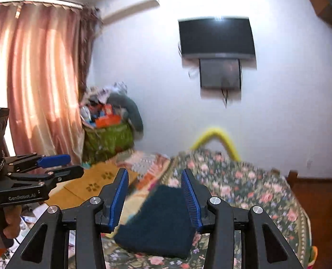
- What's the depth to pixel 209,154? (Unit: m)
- ~0.838 m.
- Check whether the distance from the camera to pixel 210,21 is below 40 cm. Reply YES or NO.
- NO.
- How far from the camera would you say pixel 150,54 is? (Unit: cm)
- ~149.4 cm.
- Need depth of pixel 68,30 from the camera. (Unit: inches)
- ~49.2 in.
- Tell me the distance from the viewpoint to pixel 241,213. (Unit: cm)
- ~6.8 cm.
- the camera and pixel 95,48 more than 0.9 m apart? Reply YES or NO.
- YES.
